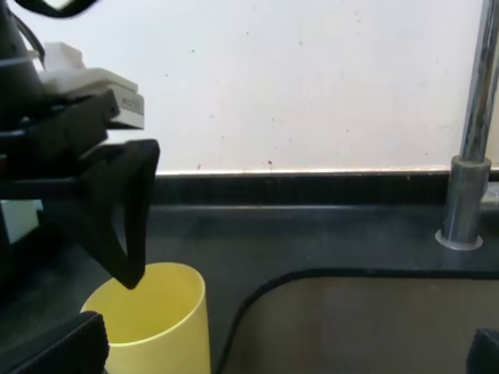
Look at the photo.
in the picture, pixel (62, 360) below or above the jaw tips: Below
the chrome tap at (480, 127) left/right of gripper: Right
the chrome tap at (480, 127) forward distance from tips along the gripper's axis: 27.3 cm
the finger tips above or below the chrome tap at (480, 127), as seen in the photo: Below
